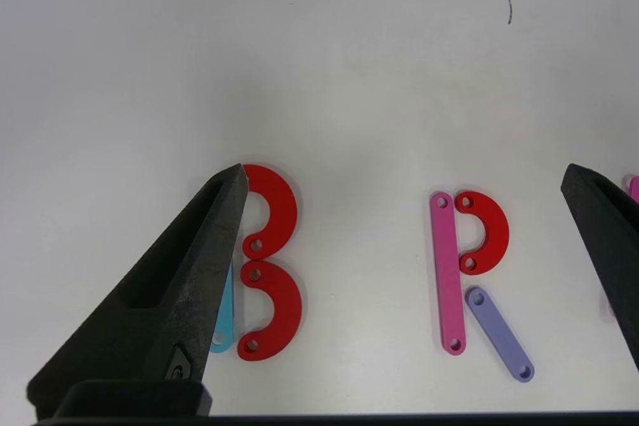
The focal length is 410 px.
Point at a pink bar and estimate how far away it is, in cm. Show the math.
Location: (440, 203)
Opposite edges: (441, 192), (454, 354)
Size in the image = sqrt((454 - 441)^2 + (354 - 192)^2) = 163 px
True size: about 13.1 cm
Depth = focal length * true size / size in the image = 410 * 13.1 / 163 = 33.0 cm
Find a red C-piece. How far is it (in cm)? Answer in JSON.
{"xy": [474, 203], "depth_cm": 34.3}
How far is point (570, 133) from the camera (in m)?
0.37
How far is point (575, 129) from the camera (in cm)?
37.3
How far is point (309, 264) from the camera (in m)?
0.32
